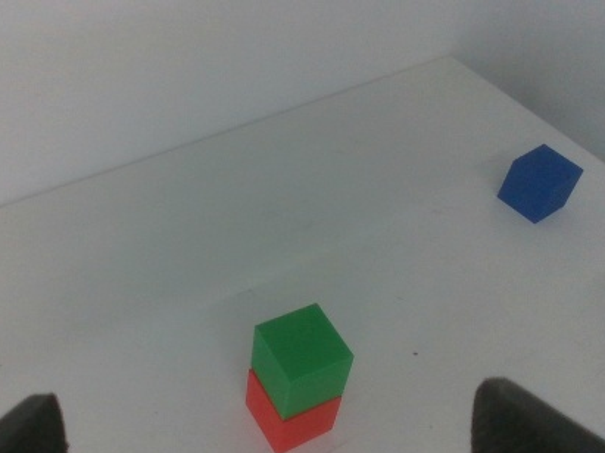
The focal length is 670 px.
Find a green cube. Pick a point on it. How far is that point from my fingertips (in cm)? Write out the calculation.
Where the fingertips would meet: at (275, 438), depth ~ 11.9 cm
Green cube: at (303, 355), depth ~ 44.3 cm
Forward = object depth - fingertip depth = 44.3 - 11.9 = 32.4 cm
Right of the fingertips ~ 3.0 cm
Down from the fingertips ~ 2.9 cm
Straight-line distance = sqrt(forward**2 + right**2 + down**2) = sqrt(32.4**2 + 3.0**2 + 2.9**2) = 32.7 cm
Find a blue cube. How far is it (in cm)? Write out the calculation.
Pixel: (542, 177)
Edges: (519, 211), (559, 153)
Apparent size = sqrt((559 - 519)**2 + (211 - 153)**2) = 70 px
True size ~ 6.8 cm
Distance from the camera = focal length * true size / apparent size = 670 * 6.8 / 70 = 65.1 cm
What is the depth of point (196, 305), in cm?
61.6
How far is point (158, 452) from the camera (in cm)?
51.2
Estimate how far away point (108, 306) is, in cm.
61.1
